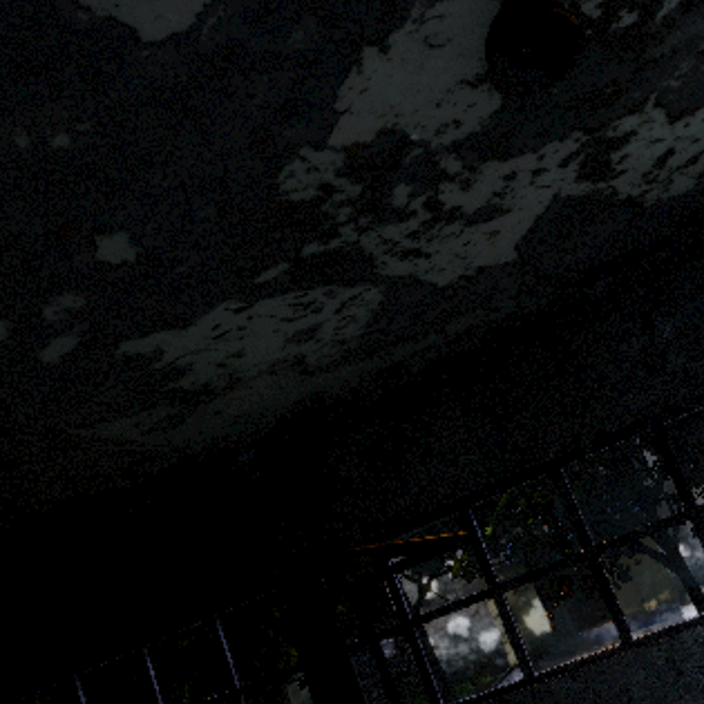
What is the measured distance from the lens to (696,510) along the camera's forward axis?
7774 mm

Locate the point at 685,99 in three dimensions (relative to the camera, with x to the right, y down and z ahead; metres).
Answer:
(2.65, -1.97, 5.63)

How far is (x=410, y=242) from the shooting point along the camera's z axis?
633cm

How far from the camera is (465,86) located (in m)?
4.71

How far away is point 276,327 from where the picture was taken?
7.00m

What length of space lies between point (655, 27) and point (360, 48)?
2064 mm

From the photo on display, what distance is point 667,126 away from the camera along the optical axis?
233 inches

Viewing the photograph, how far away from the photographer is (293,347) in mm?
7563

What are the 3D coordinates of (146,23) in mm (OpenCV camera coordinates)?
(-890, -1453, 3673)

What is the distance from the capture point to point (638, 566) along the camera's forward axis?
27906 mm

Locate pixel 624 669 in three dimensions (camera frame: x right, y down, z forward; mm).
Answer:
(3230, 3768, 7691)

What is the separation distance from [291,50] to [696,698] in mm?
7667

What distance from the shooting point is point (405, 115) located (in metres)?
4.79

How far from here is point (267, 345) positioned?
287 inches
